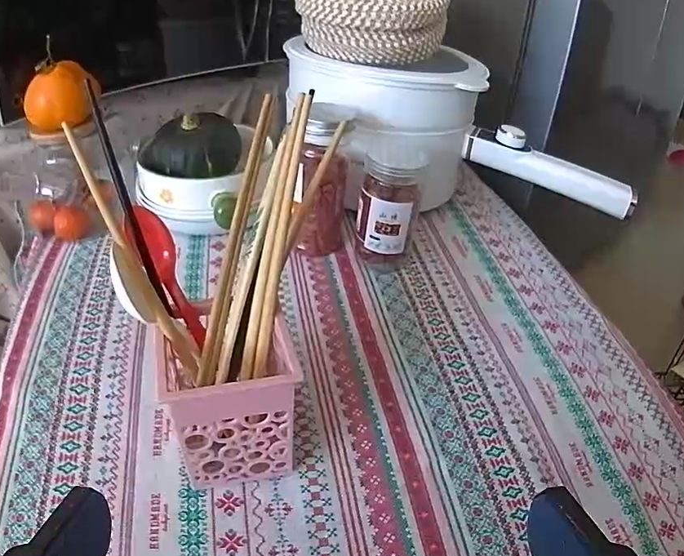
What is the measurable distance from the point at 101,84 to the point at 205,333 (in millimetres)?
436

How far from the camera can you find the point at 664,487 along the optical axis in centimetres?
31.4

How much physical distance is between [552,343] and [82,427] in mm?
416

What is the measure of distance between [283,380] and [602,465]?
0.875ft

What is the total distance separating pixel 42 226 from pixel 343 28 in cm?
38.7

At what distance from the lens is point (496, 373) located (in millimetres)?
409

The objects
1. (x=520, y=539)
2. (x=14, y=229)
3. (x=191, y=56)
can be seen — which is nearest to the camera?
(x=520, y=539)

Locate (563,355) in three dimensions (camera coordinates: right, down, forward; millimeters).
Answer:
(209, 68, 435)

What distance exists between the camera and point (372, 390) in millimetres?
382

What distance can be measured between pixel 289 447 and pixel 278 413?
35 mm

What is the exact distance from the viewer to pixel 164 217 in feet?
1.621

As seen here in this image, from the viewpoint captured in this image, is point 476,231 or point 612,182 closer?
point 612,182

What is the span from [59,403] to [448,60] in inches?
21.16

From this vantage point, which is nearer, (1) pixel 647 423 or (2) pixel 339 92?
(1) pixel 647 423

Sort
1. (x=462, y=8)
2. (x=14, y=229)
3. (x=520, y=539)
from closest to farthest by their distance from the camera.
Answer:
(x=520, y=539) < (x=14, y=229) < (x=462, y=8)

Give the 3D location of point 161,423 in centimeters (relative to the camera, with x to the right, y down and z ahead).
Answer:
(-13.2, 10.4, 33.8)

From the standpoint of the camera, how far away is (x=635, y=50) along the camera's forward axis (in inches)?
28.49

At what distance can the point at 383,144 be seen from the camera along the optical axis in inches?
18.40

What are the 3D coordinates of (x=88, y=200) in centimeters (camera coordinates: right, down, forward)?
(-29.6, -9.9, 53.4)

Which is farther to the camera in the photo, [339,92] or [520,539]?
[339,92]

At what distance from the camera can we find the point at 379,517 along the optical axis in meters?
0.295

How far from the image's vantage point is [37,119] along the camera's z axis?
421mm

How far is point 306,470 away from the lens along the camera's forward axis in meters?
0.319
